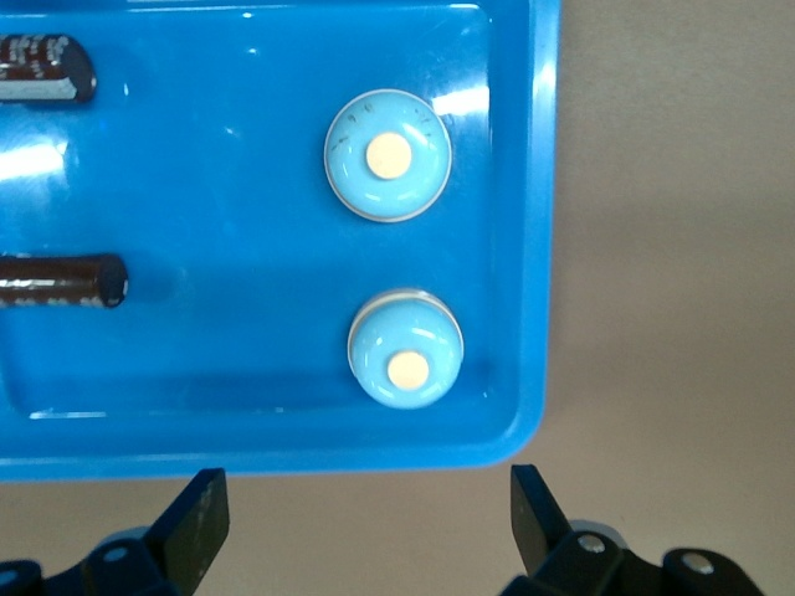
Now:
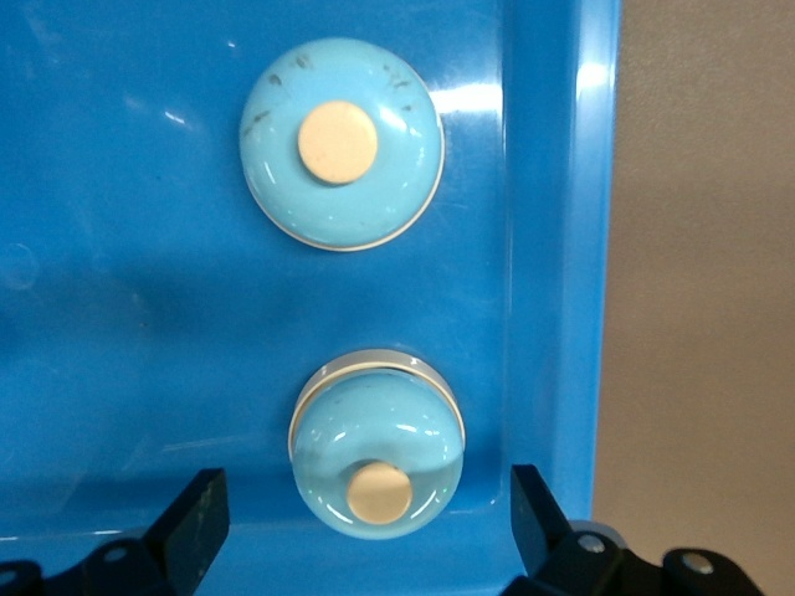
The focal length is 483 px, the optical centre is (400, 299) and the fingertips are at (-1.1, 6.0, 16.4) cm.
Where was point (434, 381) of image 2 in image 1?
[443, 308]
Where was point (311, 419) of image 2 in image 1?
[365, 326]
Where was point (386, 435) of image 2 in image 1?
[413, 335]
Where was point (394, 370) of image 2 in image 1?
[417, 299]
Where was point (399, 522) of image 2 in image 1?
[419, 390]
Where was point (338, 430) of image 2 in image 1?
[383, 332]
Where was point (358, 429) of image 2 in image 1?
[395, 332]
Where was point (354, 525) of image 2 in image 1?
[391, 392]
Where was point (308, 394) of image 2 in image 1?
[363, 313]
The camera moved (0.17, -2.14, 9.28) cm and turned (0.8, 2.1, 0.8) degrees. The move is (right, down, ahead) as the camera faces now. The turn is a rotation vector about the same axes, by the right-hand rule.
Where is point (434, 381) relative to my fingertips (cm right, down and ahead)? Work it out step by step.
Same point in image 1: (443, 308)
Lens distortion: small
With the camera's turn undone = (443, 308) rotated by (-0.8, -2.1, -0.8) degrees = (425, 314)
Disparity in y = 314 - 381 = -67 px
Pixels from centre = 314 - 299 = 15 px
Depth = (focal length * move down - pixels from centre * move ahead) / disparity = (483 * (-2.14) - 15 * 9.28) / (-67) = (-1033.62 - 139.2) / (-67) = -1172.82 / (-67) = 17.5 cm
Right of the camera = (x - centre x) * depth / focal length = (434 - 400) * 17.5 / 483 = 1.2 cm
Down from the camera = (y - centre y) * depth / focal length = (381 - 299) * 17.5 / 483 = 3.0 cm
From the fingertips = (right, down, depth) - fingertips = (1.2, 3.0, 17.5) - (-1.1, 6.0, 16.4) = (2.3, -3.0, 1.1) cm
Would the fingertips close on that exact spot? no
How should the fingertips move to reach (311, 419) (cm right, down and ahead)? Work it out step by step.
Same point in image 1: (365, 326)
Lens distortion: small
With the camera's turn undone = (365, 326) rotated by (-0.8, -2.1, -0.8) degrees = (348, 333)
Disparity in y = 333 - 419 = -86 px
Pixels from centre = 333 - 299 = 34 px
Depth = (focal length * move down - pixels from centre * move ahead) / disparity = (483 * (-2.14) - 34 * 9.28) / (-86) = (-1033.62 - 315.52) / (-86) = -1349.14 / (-86) = 15.7 cm
Right of the camera = (x - centre x) * depth / focal length = (311 - 400) * 15.7 / 483 = -2.9 cm
Down from the camera = (y - centre y) * depth / focal length = (419 - 299) * 15.7 / 483 = 3.9 cm
From the fingertips = (right, down, depth) - fingertips = (-2.9, 3.9, 15.7) - (-1.1, 6.0, 16.4) = (-1.8, -2.1, -0.7) cm
Would the fingertips close on that exact spot? no
